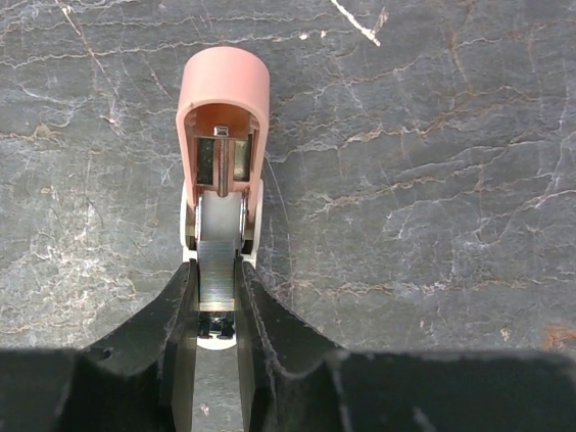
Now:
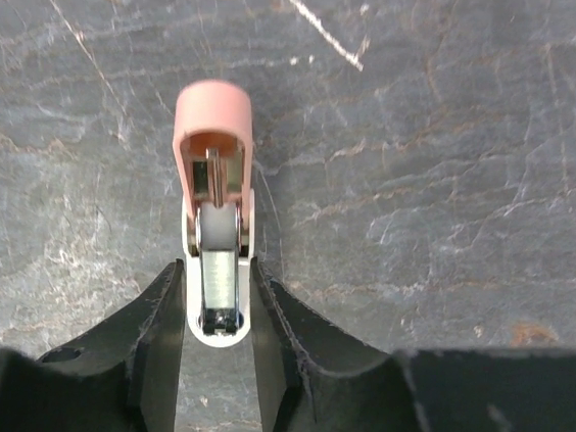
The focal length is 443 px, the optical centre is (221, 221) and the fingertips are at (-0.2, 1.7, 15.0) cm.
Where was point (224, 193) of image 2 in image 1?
[229, 180]
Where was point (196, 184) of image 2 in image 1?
[199, 168]
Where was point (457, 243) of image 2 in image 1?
[482, 238]
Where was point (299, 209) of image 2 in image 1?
[310, 201]
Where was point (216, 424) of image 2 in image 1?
out of view
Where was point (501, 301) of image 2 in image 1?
[531, 302]
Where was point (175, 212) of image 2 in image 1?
[173, 204]
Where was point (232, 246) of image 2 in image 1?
[235, 241]
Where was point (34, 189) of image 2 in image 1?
[18, 179]
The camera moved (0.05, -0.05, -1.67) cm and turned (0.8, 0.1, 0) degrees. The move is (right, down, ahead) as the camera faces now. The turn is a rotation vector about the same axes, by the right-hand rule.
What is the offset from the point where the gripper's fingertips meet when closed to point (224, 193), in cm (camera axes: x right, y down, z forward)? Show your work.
Same point in image 1: (229, 180)
Lens distortion: small
Corrected for the turn = (229, 180) rotated by (-0.8, -0.1, 0) degrees = (228, 186)
Shift in y = 186 - 193 = -7 px, too small to triangulate
Depth by eye ≈ 13.7 cm
Right of the camera = (x - centre x) × depth / focal length = (224 - 221) × 13.7 / 443 = 0.1 cm
Down from the camera = (y - centre y) × depth / focal length = (193 - 221) × 13.7 / 443 = -0.9 cm
Offset = (right, down, depth) - fingertips = (0.1, -0.9, 13.7) - (-0.2, 1.7, 15.0) = (0.3, -2.6, -1.3) cm
If I closed now, would that point be between the fingertips? no
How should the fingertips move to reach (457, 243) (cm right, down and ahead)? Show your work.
Same point in image 1: (482, 238)
Lens distortion: small
Corrected for the turn = (482, 238) rotated by (-0.8, -0.1, 0) degrees = (481, 244)
Shift in x = 481 - 457 = 24 px
Pixels from centre = 481 - 221 = 260 px
Depth = (focal length × move right - pixels from centre × move ahead) / shift = (443 × 0.05 - 260 × (-1.67)) / 24 = (22.15 - (-434.2)) / 24 = 456.35 / 24 = 19.0 cm
Right of the camera = (x - centre x) × depth / focal length = (457 - 221) × 19.0 / 443 = 10.1 cm
Down from the camera = (y - centre y) × depth / focal length = (243 - 221) × 19.0 / 443 = 0.9 cm
Offset = (right, down, depth) - fingertips = (10.1, 0.9, 19.0) - (-0.2, 1.7, 15.0) = (10.3, -0.8, 4.0) cm
If I closed now, would that point be between the fingertips? no
